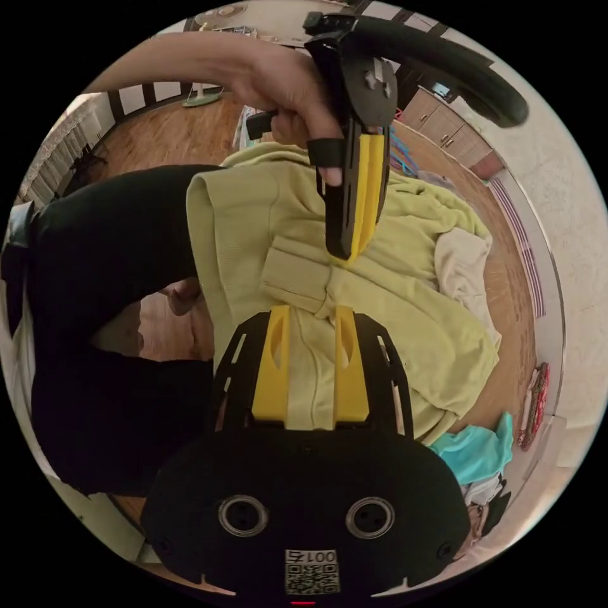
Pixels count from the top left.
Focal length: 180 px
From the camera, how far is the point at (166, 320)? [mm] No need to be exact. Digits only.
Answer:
708
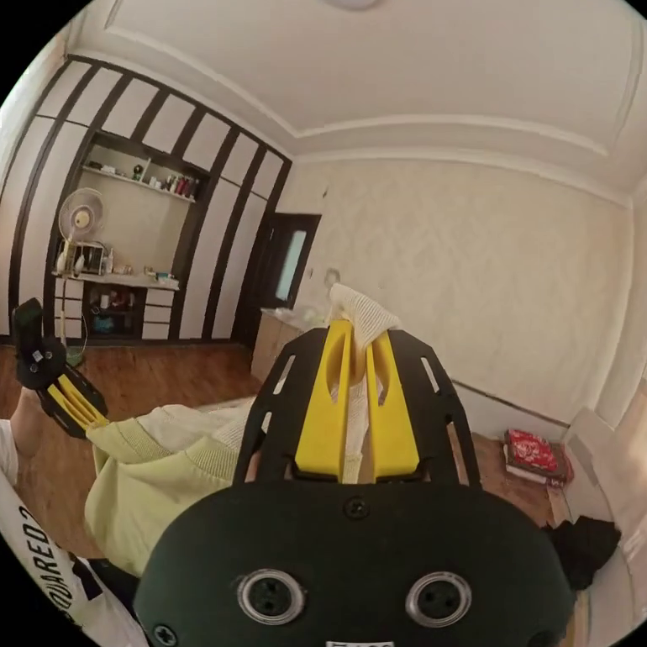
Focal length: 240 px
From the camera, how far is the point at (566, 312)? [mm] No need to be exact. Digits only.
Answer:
1544
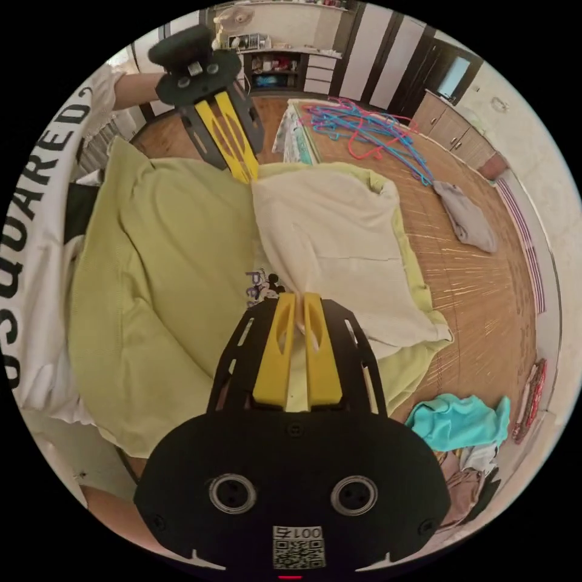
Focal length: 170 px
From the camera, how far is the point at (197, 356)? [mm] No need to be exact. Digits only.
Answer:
217
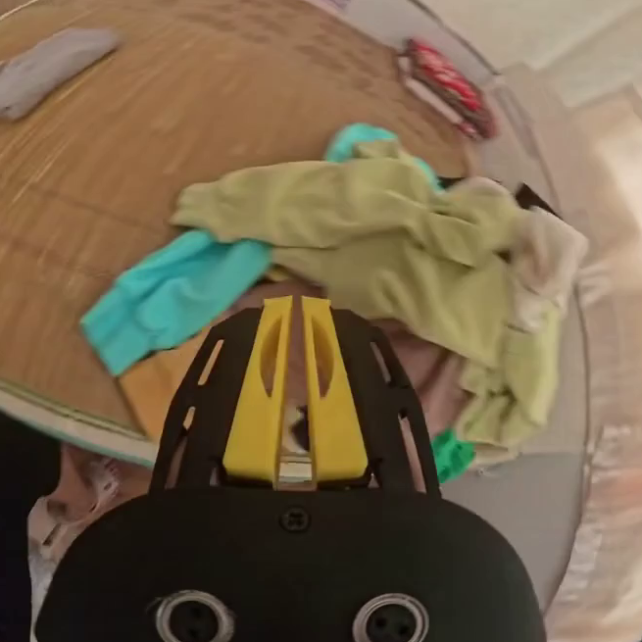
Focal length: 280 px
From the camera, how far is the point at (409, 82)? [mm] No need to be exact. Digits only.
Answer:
1086
